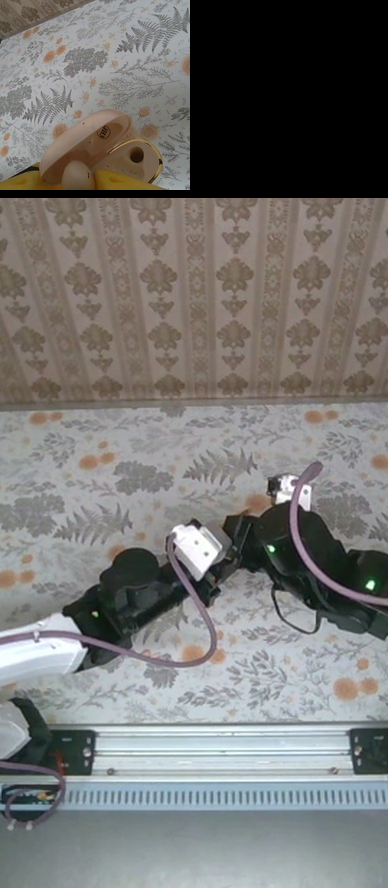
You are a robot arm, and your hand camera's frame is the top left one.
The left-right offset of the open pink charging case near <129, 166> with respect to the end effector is 3.0 cm right.
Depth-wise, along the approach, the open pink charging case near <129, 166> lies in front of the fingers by 0.7 cm.
